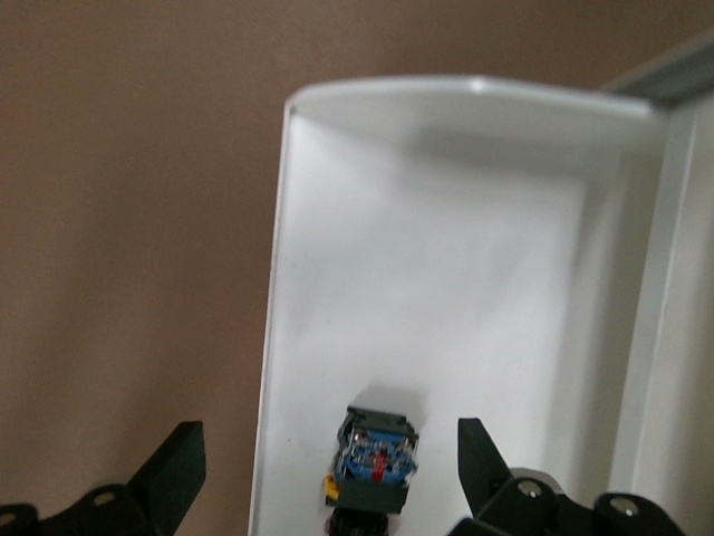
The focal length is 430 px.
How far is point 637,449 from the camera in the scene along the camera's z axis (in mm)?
189

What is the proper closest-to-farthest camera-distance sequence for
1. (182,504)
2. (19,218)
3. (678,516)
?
(182,504), (678,516), (19,218)

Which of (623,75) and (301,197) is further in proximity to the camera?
(623,75)

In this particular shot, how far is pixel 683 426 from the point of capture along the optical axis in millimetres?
182

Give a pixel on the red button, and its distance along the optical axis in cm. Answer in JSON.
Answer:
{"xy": [376, 460], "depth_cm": 22.1}

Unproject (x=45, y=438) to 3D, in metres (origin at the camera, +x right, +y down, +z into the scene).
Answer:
(-0.261, 0.140, 0.355)

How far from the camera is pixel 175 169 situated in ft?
1.143

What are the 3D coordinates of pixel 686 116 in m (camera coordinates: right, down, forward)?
(0.137, -0.064, 0.179)

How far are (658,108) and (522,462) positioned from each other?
198mm

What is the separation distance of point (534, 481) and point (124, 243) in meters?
0.346

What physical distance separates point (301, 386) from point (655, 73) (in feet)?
0.707

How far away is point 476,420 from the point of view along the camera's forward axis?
0.144 m

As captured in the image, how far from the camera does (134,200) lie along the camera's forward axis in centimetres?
34.7

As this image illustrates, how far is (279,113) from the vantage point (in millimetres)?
354

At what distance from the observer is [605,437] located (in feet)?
0.794

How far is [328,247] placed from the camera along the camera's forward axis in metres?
0.218

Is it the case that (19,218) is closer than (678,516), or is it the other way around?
(678,516)

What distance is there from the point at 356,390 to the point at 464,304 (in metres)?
0.075
